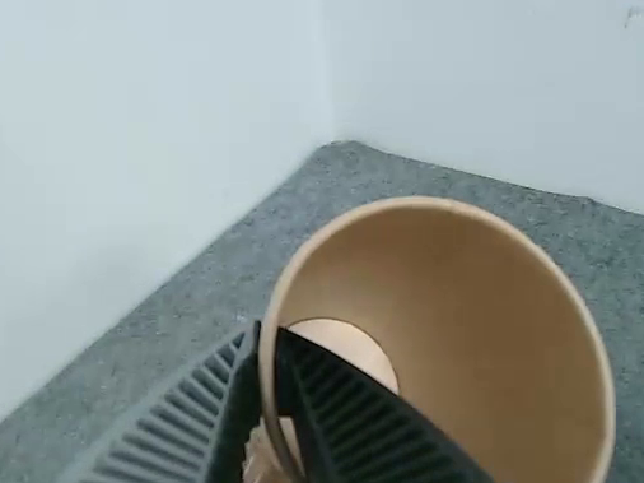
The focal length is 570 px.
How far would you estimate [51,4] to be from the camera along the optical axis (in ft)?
1.375

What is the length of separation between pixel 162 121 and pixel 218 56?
0.297 feet

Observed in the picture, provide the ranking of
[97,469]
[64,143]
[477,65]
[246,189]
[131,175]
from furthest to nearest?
[246,189] → [477,65] → [131,175] → [64,143] → [97,469]

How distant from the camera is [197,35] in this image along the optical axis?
53.6cm

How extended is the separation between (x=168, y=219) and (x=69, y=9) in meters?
0.210

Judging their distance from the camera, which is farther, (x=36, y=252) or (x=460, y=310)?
(x=36, y=252)

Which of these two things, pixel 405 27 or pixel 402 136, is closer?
pixel 405 27

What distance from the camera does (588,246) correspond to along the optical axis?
50.9cm

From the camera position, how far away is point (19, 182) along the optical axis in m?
0.439

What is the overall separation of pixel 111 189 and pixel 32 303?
11.7 centimetres

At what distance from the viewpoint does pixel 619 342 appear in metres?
0.428

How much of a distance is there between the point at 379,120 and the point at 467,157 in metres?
0.117

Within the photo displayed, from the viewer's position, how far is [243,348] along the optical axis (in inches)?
4.72

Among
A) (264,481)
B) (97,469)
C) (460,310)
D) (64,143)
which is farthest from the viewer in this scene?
(64,143)

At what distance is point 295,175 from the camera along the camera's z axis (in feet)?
2.278

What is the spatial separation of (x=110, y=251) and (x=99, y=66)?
163 millimetres

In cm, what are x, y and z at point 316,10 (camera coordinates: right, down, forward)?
(-0.7, -26.4, 66.2)

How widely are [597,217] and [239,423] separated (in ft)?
1.689

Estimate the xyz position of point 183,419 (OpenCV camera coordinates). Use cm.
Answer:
(-2.3, 3.0, 9.7)

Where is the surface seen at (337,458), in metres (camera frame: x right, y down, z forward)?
(0.002, 0.034, 0.090)

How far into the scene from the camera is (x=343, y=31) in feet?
2.180

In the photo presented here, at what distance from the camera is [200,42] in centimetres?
54.0
